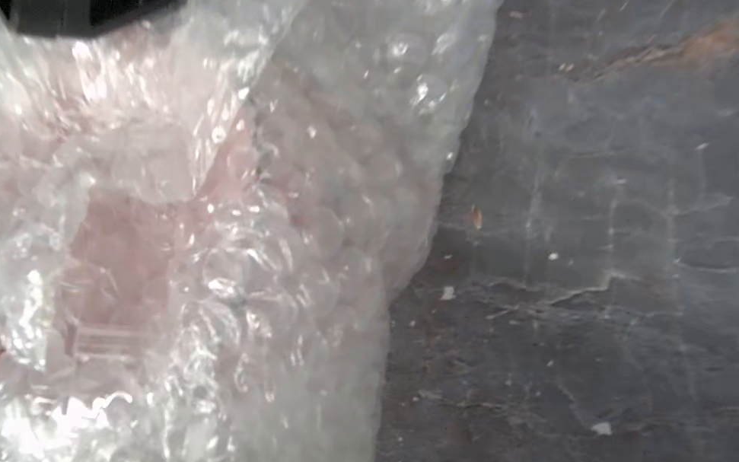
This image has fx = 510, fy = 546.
The spot at pixel (682, 281) is at a depth of eighteen centimetres.
Going straight from the spot at pixel (10, 88) to the spot at pixel (682, 281) covers nineteen centimetres.
Of the two, the spot at pixel (648, 114) and the spot at pixel (93, 396), the farther is the spot at pixel (648, 114).
The distance from the camera to the spot at pixel (563, 384) exceeds that to the spot at pixel (237, 100) by seven centimetres.
